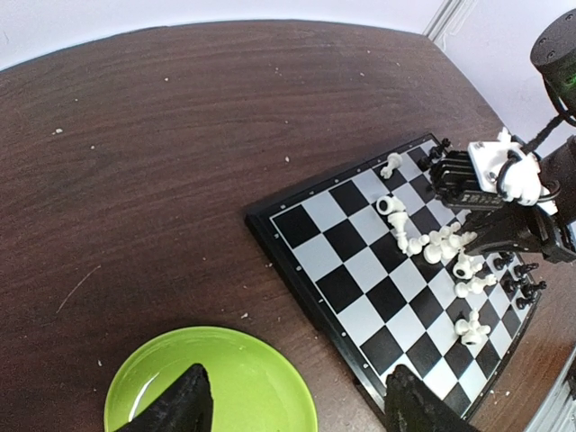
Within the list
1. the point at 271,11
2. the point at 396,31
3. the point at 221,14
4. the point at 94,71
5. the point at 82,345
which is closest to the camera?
the point at 82,345

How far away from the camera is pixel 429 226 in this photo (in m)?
0.296

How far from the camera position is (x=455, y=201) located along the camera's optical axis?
0.568 feet

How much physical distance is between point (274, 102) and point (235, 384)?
29.5cm

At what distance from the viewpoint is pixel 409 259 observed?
0.889 ft

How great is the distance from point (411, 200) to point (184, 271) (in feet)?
0.765

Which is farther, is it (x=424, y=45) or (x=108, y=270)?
(x=424, y=45)

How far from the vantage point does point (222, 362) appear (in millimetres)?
201

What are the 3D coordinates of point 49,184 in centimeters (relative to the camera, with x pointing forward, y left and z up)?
(22.0, 23.3, 3.8)

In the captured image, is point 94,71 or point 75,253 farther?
point 94,71

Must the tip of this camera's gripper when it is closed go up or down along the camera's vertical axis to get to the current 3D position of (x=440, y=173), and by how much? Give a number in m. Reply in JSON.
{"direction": "up", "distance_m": 0.085}

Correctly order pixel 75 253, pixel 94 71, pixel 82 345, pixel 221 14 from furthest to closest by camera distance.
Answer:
pixel 221 14
pixel 94 71
pixel 75 253
pixel 82 345

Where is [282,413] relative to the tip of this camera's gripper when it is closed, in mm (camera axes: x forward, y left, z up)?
(102, 12, -87)

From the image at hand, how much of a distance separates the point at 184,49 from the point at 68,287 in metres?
0.323

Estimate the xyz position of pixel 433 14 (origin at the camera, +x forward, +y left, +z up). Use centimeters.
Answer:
(56.4, -33.3, 50.9)

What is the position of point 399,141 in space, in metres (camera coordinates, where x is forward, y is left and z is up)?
(0.366, -0.133, 0.107)

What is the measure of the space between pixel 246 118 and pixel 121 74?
0.570 feet

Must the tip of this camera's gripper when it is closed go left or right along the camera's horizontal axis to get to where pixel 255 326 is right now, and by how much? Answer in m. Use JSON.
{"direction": "left", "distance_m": 0.033}

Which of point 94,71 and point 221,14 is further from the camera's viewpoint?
point 221,14

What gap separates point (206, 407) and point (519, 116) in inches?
29.47

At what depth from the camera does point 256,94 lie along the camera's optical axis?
13.15 inches

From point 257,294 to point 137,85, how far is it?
0.894ft

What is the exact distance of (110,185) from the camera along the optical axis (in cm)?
23.8

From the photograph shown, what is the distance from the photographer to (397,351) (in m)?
0.229

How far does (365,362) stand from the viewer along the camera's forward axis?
0.218m

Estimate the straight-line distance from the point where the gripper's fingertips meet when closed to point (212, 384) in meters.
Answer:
0.133

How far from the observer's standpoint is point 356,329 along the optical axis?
0.228 meters
